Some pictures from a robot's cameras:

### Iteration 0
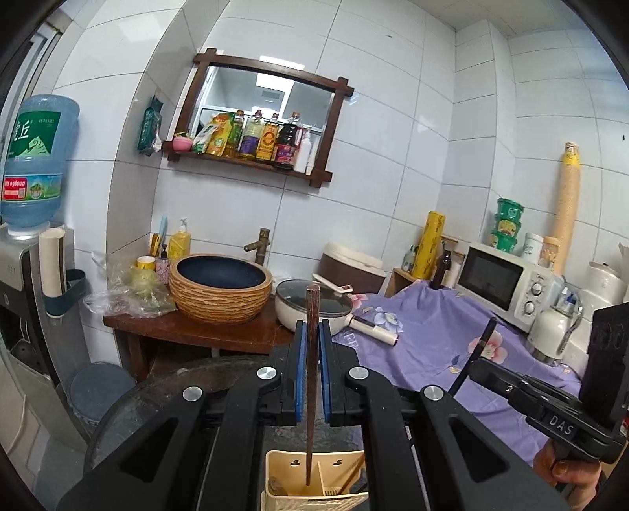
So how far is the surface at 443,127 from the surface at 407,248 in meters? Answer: 0.81 m
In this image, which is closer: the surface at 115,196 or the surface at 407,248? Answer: the surface at 115,196
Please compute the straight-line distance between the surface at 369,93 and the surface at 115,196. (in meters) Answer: 1.23 m

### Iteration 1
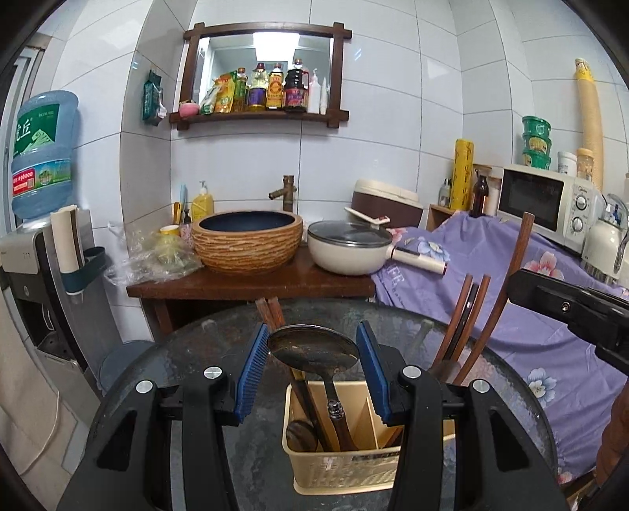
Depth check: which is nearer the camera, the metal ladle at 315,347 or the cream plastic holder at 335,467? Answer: the metal ladle
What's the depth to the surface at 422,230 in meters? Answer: 0.88 m
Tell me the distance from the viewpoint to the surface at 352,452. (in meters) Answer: 0.13 m
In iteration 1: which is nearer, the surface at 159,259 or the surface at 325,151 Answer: the surface at 159,259
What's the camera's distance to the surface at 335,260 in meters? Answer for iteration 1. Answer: 0.71 m
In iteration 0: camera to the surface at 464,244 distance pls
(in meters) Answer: 1.03 m
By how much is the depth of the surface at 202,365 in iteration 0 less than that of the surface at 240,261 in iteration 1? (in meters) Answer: 0.13 m
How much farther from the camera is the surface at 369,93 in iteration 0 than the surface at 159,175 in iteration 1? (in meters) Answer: 0.20 m
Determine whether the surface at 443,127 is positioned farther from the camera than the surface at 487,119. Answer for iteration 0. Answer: yep
